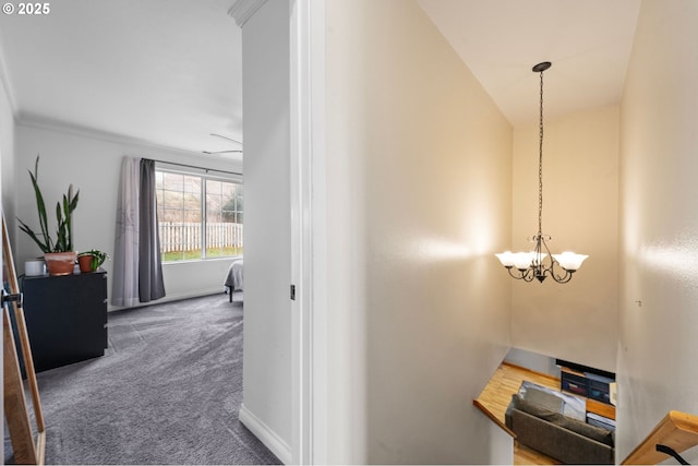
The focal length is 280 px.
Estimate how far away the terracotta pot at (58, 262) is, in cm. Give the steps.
Endpoints: (43, 259), (76, 259)
True size ≈ 30.8 cm
Size in pixels = 76 - 43 = 33 px
Depth = focal length × true size / size in pixels = 280 × 30.8 / 33 = 261.3 cm
